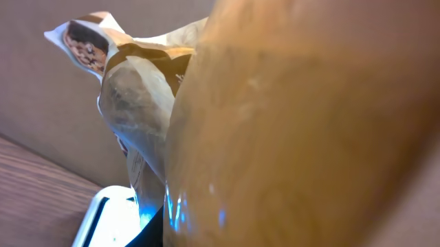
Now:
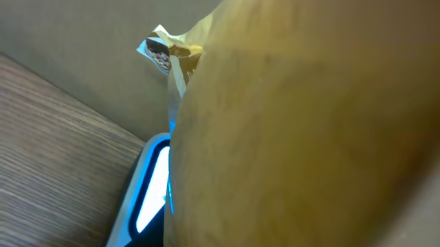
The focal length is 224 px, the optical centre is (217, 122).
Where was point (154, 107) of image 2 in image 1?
[108, 159]
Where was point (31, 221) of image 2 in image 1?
out of view
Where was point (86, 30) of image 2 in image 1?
[46, 102]
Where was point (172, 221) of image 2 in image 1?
on the gripper
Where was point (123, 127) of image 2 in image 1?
[82, 176]
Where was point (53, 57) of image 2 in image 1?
[16, 121]
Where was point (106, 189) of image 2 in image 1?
[63, 236]
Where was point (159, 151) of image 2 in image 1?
[106, 203]
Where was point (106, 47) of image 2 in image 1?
[63, 114]
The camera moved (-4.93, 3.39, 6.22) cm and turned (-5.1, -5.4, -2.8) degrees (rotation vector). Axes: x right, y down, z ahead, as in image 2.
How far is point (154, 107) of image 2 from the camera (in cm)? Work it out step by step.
In image 1: (108, 159)
Lens distortion: small
With the camera's turn undone = (108, 159) rotated by (5.1, 5.4, 2.8) degrees = (133, 133)
Parallax in y = 133 - 107 = 26 px
Pixels from centre = 133 - 122 = 11 px
Depth = (focal length * move down - pixels from centre * move ahead) / parallax = (224 * 3.39 - 11 * 6.22) / 26 = (759.36 - 68.42) / 26 = 690.94 / 26 = 26.6 cm
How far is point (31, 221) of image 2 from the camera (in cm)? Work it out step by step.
In image 1: out of view, so can't triangulate
Depth ≈ 18.2 cm
